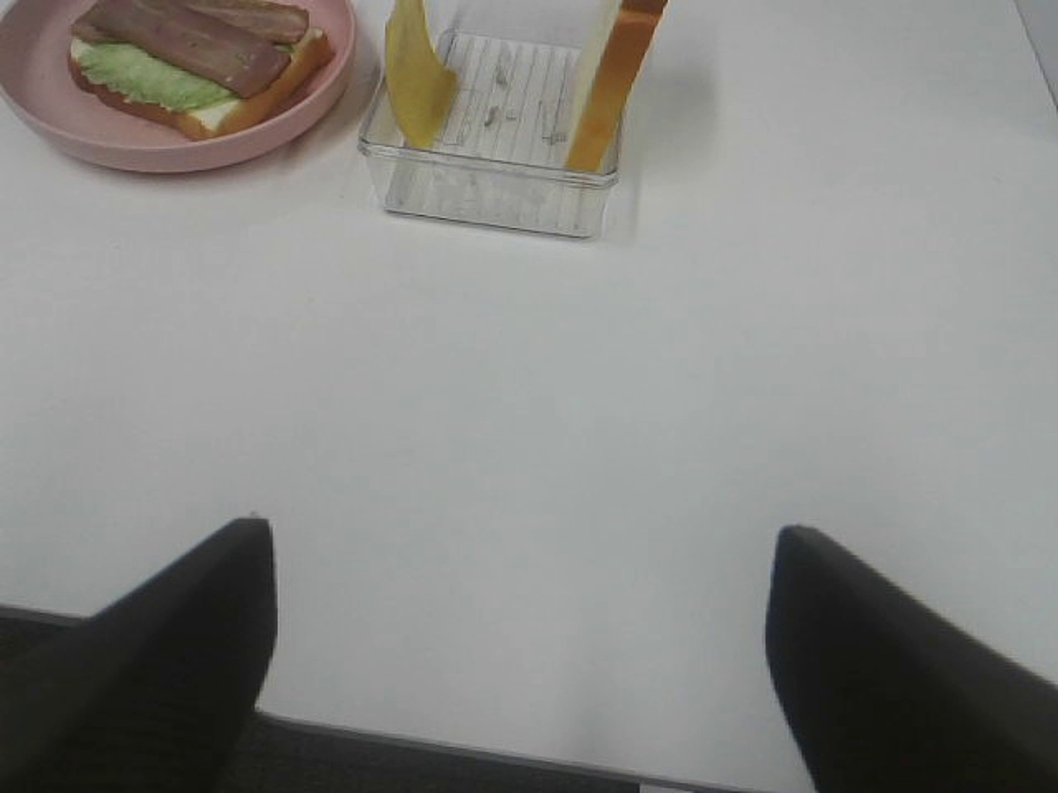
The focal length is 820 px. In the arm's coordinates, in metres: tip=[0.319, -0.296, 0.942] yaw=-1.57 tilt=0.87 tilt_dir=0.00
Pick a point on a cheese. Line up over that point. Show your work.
Cheese: at (420, 83)
Spot straight below the gripper: (516, 730)
Error right in the picture ≈ -0.054 m
Error up in the picture ≈ 0.339 m
Picture right, in the arm's axes = (cos(yaw), sin(yaw)) = (cos(-1.57), sin(-1.57)) = (0.001, -1.000)
Picture up, in the arm's axes = (-sin(yaw), cos(yaw)) = (1.000, 0.001)
Move = error right * picture right + error up * picture up = -0.054 * (0.001, -1.000) + 0.339 * (1.000, 0.001) = (0.339, 0.054) m
Goal = tip + move = (0.319, -0.296) + (0.339, 0.054) = (0.658, -0.242) m
Length of the move = sqrt(0.339^2 + 0.054^2) = 0.343 m
Lined up before the move (within 0.02 m)? 0.343 >= 0.02, so no
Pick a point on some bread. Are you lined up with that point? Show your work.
Bread: at (237, 114)
Spot straight below the gripper: (516, 730)
Error right in the picture ≈ -0.153 m
Error up in the picture ≈ 0.313 m
Picture right, in the arm's axes = (cos(yaw), sin(yaw)) = (cos(-1.57), sin(-1.57)) = (0.001, -1.000)
Picture up, in the arm's axes = (-sin(yaw), cos(yaw)) = (1.000, 0.001)
Move = error right * picture right + error up * picture up = -0.153 * (0.001, -1.000) + 0.313 * (1.000, 0.001) = (0.313, 0.153) m
Goal = tip + move = (0.319, -0.296) + (0.313, 0.153) = (0.632, -0.143) m
Length of the move = sqrt(0.313^2 + 0.153^2) = 0.348 m
Lined up (within 0.02 m)? 0.348 >= 0.02, so no
